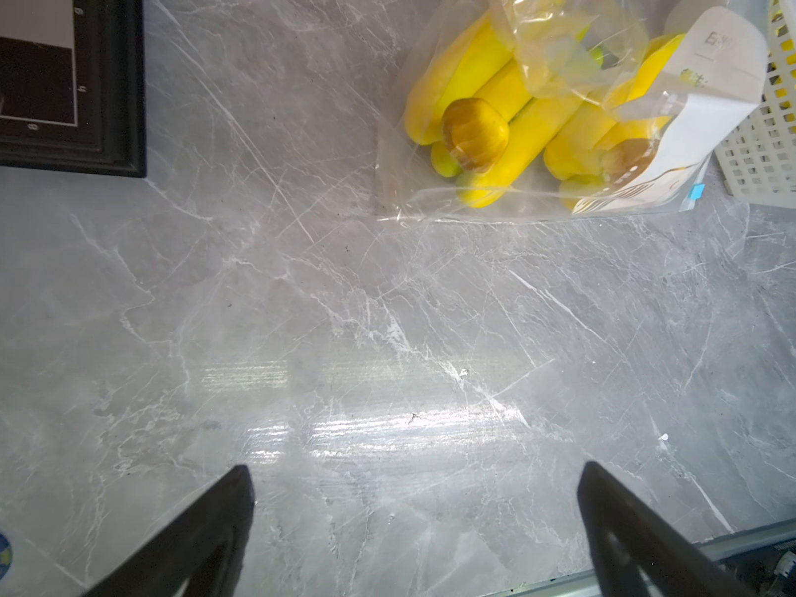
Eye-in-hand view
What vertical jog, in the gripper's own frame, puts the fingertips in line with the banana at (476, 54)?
Up by 115 mm.
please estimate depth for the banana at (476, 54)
191 mm.
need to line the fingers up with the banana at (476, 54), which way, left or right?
Right.
